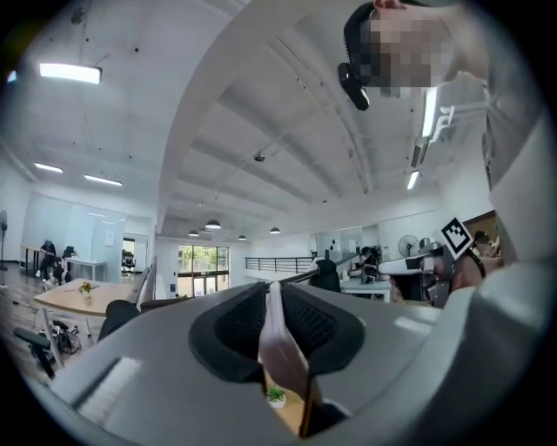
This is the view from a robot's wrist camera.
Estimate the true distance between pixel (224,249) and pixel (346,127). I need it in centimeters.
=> approximately 763.9 cm
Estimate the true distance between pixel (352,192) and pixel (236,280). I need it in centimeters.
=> approximately 736.9 cm
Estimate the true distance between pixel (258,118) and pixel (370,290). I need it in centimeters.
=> approximately 329.5 cm
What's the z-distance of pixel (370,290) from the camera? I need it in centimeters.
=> approximately 129.0 cm
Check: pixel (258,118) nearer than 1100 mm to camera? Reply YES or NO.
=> NO
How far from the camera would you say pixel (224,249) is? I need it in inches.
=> approximately 287.5 in
